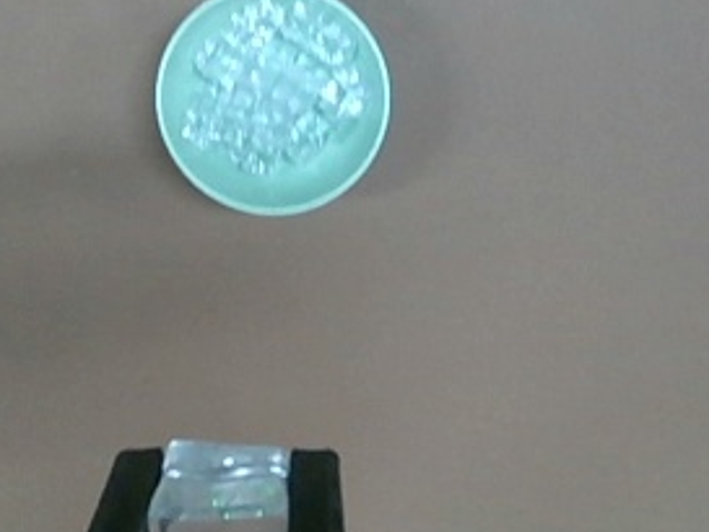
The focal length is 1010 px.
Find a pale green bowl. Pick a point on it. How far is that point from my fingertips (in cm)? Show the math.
Where the fingertips would meet: pixel (225, 504), depth ≈ 16.4 cm
Pale green bowl: pixel (281, 193), depth ≈ 60.3 cm
Forward = object depth - fingertip depth = 60.3 - 16.4 = 43.9 cm
Right of the fingertips ≈ 0.5 cm
Down from the fingertips ≈ -2.7 cm
Total distance = sqrt(forward^2 + right^2 + down^2) = sqrt(43.9^2 + 0.5^2 + (-2.7)^2) = 44.0 cm
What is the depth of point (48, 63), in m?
0.63
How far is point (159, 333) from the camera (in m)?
0.65
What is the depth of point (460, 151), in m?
0.63
